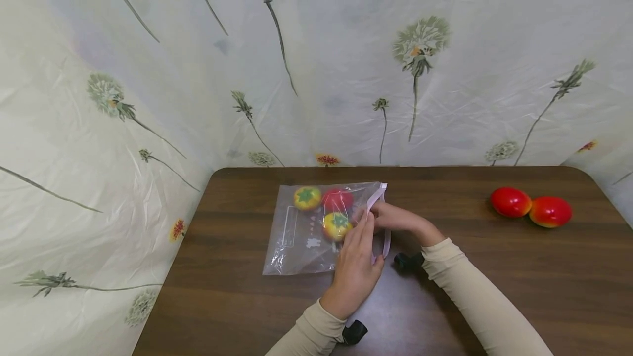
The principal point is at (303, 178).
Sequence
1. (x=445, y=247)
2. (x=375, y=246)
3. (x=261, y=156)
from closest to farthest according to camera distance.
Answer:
1. (x=445, y=247)
2. (x=375, y=246)
3. (x=261, y=156)

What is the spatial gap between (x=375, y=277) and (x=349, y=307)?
72mm

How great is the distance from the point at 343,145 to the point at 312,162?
117 mm

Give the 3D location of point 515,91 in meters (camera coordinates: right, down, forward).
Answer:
(0.395, -0.180, 0.457)

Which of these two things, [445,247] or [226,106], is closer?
[445,247]

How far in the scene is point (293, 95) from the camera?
20.15 inches

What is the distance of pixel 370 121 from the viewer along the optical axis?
55.3 centimetres

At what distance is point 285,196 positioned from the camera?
0.634 meters

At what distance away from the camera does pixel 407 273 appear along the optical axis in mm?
504

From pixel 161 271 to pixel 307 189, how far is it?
1.301ft

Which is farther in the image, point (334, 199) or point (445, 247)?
point (334, 199)

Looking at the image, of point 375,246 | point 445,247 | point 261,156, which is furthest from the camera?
point 261,156

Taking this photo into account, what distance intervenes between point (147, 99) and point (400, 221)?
0.583m

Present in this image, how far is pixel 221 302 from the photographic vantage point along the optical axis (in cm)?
51.2

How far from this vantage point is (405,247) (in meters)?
0.543

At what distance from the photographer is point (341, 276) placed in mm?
418

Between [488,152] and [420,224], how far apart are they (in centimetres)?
33.0

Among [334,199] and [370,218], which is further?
[334,199]

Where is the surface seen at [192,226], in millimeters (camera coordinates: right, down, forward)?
(-297, 141, 653)

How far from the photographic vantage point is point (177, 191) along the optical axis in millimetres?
633

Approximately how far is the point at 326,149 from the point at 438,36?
1.117 ft

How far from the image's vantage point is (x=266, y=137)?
0.628 m

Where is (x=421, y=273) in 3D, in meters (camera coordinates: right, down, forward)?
(0.239, 0.215, 0.497)
